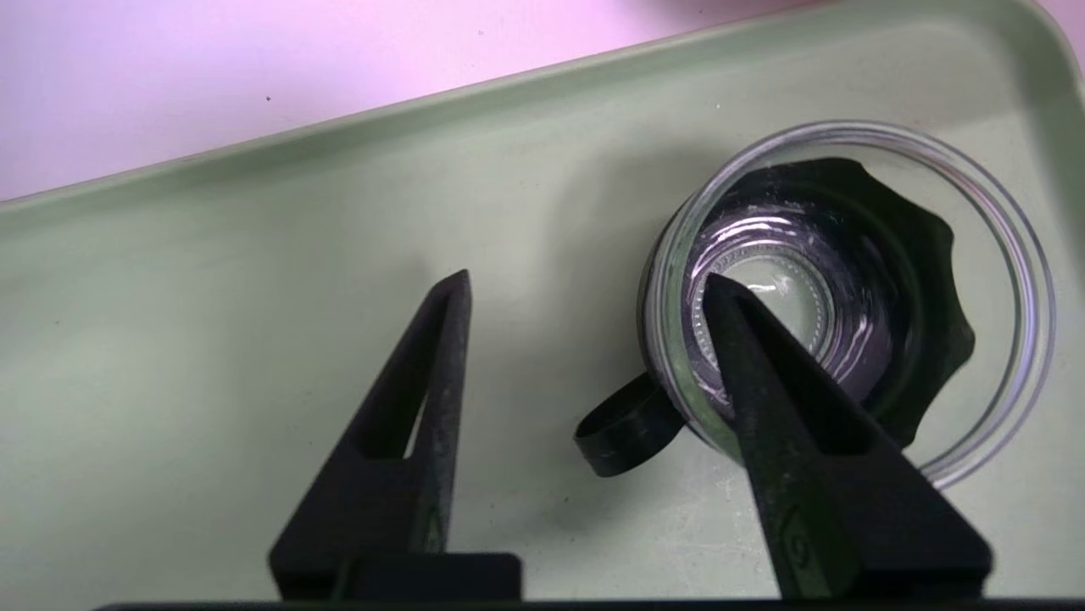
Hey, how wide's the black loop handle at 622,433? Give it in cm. 1.8 cm.
